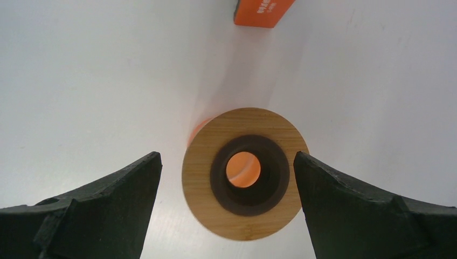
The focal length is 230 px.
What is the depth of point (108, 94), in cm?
27.9
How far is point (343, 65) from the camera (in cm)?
33.8
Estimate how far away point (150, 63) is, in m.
0.287
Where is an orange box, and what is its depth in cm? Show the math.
Position in the image: (257, 13)
Opposite edges: (234, 14), (283, 14)
Size in the image = 283 − 234 = 49 px
Actual size ≈ 5.8 cm
Distance from the camera = focal length × actual size / size in the image = 230 × 5.8 / 49 = 27.2 cm
